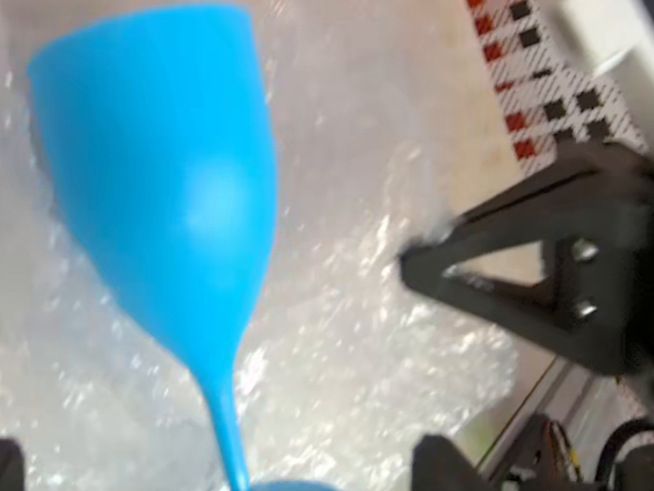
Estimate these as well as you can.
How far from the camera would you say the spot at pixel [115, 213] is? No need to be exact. The spot at pixel [115, 213] sits about 7 in away.
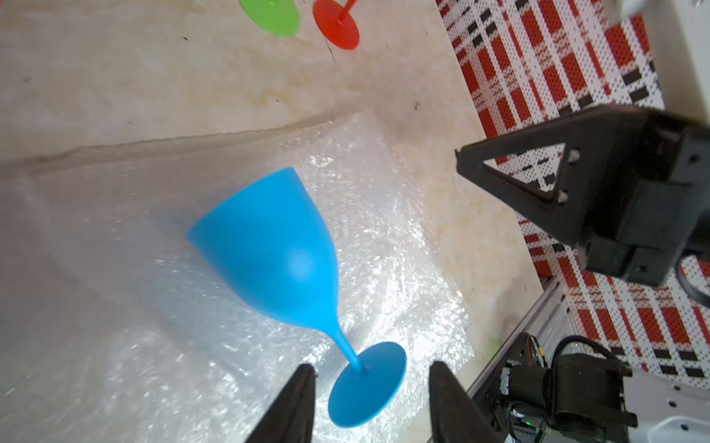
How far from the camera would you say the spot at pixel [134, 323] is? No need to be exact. The spot at pixel [134, 323] sits about 8 in away.
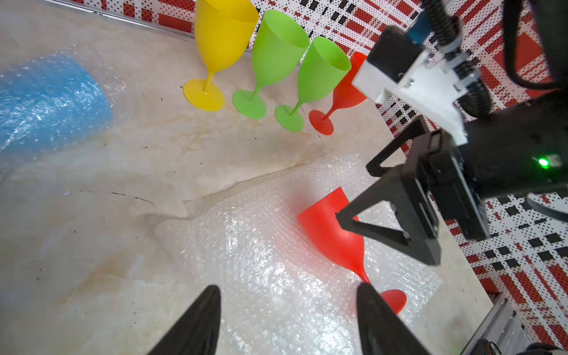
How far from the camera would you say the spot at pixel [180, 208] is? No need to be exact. The spot at pixel [180, 208] sits about 12 in away.
